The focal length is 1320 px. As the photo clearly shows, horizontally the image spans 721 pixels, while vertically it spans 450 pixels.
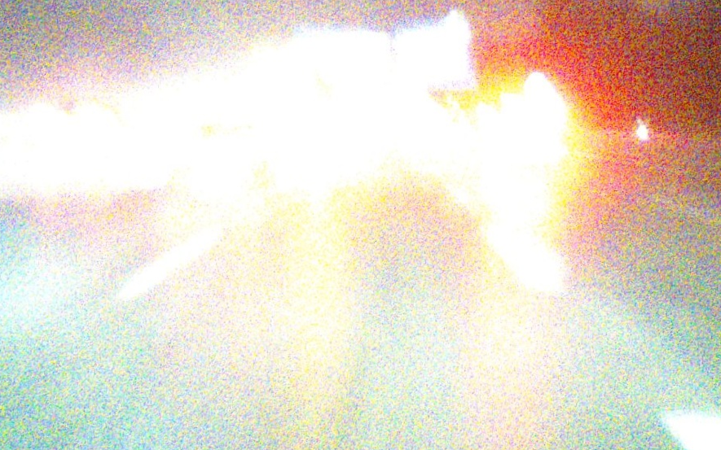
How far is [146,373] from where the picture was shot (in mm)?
7885

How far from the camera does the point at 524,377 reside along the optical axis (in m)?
7.96

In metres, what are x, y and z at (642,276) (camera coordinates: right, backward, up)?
(2.73, -12.69, -0.47)

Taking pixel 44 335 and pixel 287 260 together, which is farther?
pixel 287 260

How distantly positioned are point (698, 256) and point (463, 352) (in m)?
6.02

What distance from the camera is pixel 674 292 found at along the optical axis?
1153 cm

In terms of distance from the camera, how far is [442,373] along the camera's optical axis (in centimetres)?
797

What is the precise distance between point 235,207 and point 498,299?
35.2 ft

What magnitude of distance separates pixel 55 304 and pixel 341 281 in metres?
2.72

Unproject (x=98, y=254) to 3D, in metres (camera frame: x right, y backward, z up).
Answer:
(-2.81, -14.39, -0.29)

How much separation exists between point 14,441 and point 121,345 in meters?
2.58

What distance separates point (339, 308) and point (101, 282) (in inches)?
107

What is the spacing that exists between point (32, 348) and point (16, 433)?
2.25 meters

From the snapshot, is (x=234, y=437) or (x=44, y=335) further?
(x=44, y=335)

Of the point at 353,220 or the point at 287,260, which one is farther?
the point at 353,220

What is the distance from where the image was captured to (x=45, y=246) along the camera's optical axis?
14816 mm

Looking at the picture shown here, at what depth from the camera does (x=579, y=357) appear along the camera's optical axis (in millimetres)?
8530

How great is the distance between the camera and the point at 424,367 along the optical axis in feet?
27.3

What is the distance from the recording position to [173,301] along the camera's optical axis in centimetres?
1070

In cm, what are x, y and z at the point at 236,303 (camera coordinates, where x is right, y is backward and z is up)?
(-99, -1073, -60)

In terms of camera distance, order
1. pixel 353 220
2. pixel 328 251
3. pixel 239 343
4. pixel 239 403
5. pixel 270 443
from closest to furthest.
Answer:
pixel 270 443, pixel 239 403, pixel 239 343, pixel 328 251, pixel 353 220

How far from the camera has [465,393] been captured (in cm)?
740

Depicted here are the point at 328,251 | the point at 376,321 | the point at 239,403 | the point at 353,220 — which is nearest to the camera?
the point at 239,403
